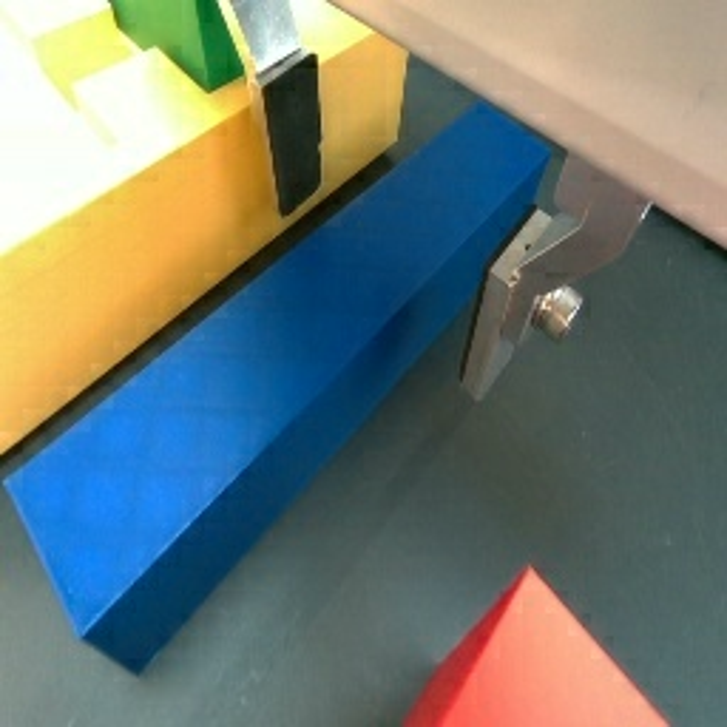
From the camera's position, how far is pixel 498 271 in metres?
0.111

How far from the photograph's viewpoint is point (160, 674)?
0.121 m

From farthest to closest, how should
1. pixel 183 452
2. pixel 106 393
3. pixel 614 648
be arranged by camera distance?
pixel 106 393 → pixel 614 648 → pixel 183 452

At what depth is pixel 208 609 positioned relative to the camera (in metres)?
0.129

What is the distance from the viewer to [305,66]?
157mm

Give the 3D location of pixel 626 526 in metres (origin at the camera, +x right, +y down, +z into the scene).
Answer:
(0.093, 0.042, 0.150)

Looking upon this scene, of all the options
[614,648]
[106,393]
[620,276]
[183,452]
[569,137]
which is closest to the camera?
[569,137]

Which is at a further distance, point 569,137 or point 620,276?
point 620,276

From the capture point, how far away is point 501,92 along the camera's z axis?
2.63 inches

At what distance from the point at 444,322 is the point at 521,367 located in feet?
0.111

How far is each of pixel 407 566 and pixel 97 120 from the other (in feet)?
0.489

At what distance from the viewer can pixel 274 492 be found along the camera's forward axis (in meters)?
0.131

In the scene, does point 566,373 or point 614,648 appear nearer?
point 614,648

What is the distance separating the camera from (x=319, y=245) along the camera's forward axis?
0.147m

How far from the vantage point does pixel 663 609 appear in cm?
13.9

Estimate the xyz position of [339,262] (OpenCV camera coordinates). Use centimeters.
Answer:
(-0.5, -2.5, 14.5)

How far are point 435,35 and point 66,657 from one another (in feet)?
0.478

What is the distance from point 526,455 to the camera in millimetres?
160

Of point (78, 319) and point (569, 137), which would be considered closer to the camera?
point (569, 137)

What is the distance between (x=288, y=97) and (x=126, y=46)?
0.275ft

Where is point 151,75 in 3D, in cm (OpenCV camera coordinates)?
(-7.3, -7.7, 15.7)

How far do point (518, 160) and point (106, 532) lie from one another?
0.171 m

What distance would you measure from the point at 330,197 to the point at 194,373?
0.118 m
